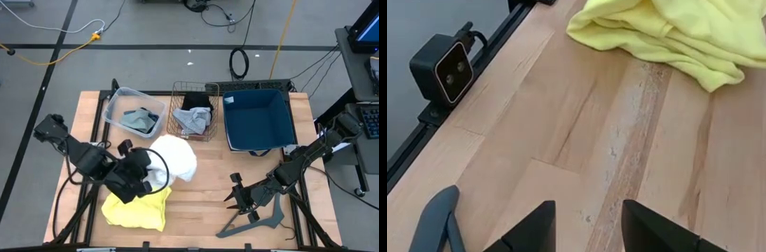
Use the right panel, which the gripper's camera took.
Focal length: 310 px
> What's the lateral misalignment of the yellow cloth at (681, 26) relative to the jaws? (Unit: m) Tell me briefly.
I'd say 0.118 m right.
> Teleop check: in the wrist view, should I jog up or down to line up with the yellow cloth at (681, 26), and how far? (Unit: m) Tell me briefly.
A correction of 0.075 m up.
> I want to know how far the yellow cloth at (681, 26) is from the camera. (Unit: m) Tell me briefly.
0.317 m or so.
